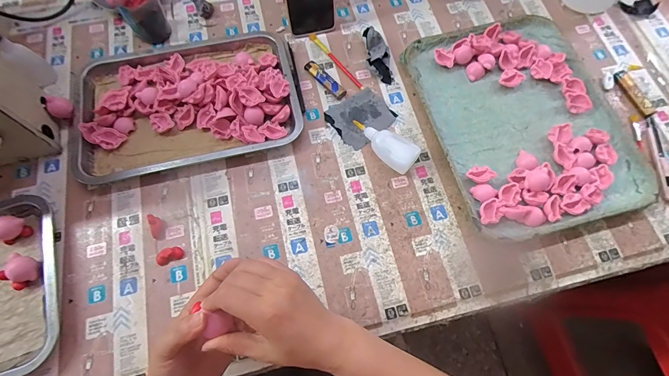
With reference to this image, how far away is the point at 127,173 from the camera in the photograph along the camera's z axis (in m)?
0.462

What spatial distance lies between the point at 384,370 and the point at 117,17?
0.664 meters

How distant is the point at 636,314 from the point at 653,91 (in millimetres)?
482

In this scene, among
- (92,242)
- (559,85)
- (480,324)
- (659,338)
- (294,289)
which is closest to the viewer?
(294,289)

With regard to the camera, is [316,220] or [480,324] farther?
[480,324]

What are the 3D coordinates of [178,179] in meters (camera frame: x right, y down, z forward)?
(-0.218, -0.012, 0.471)

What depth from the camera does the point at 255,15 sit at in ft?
1.881

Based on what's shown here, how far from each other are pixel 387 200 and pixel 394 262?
85 millimetres

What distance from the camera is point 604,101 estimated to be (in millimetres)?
489

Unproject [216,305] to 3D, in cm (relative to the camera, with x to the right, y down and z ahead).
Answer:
(-9.5, 9.5, 27.1)

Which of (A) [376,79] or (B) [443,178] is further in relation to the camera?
(A) [376,79]

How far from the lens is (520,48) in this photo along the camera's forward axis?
52.8cm

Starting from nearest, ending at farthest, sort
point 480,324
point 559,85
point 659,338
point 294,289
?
point 294,289 → point 559,85 → point 659,338 → point 480,324

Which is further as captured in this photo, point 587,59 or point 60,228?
point 587,59

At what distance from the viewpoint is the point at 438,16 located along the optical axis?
57.5cm

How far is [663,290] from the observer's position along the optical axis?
2.204 ft

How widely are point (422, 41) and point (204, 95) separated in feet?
1.135

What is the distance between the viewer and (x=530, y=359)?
3.294 ft

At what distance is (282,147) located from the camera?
481 millimetres

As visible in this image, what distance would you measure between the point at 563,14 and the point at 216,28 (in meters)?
0.588

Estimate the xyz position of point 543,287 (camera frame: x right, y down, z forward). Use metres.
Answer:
(0.262, 0.125, 0.423)

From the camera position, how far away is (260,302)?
0.272m

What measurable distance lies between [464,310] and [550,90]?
14.22 inches
